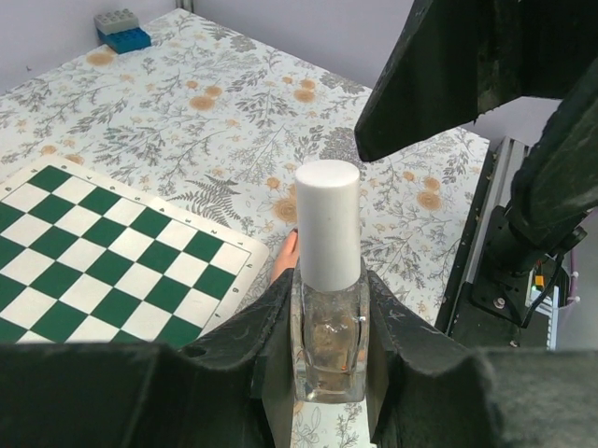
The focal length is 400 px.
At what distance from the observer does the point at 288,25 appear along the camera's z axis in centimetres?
81.9

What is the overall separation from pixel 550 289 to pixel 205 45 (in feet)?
2.427

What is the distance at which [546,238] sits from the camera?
444 millimetres

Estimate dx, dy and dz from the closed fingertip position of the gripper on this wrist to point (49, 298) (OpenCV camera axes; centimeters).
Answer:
(-27.1, 5.8, 29.3)

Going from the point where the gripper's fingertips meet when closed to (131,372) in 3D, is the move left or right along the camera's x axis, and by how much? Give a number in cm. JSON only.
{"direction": "left", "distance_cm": 2.7}

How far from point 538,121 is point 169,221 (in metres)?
0.652

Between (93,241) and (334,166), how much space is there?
1.535 ft

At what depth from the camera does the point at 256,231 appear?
1.742 feet

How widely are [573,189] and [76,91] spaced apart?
0.738 meters

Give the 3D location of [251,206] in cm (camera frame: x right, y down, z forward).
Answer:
(-6.3, -2.3, 55.8)

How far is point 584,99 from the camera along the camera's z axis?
7.1 centimetres

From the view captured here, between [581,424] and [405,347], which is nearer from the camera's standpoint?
[581,424]

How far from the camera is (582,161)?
7.3 cm

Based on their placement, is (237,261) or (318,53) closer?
(237,261)

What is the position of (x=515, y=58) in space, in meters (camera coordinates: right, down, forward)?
(0.080, -0.062, 0.142)

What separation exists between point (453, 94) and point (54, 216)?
0.509m

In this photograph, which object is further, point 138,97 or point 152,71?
point 152,71

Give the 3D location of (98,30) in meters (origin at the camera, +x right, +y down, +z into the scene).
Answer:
(-0.353, -0.344, 0.746)

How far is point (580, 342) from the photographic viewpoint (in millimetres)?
481

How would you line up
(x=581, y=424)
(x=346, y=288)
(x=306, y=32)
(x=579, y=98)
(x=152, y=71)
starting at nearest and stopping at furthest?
(x=581, y=424)
(x=579, y=98)
(x=346, y=288)
(x=152, y=71)
(x=306, y=32)

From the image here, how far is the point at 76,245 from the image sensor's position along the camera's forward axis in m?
0.485

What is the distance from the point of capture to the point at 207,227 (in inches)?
20.69

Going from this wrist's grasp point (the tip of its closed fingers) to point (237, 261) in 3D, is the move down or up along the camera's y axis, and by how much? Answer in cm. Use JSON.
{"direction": "down", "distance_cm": 2.6}

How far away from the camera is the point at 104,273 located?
1.530 ft

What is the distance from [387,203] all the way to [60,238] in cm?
42.5

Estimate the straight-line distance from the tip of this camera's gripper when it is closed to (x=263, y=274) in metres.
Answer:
0.348

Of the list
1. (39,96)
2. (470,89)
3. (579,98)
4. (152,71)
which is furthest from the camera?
(152,71)
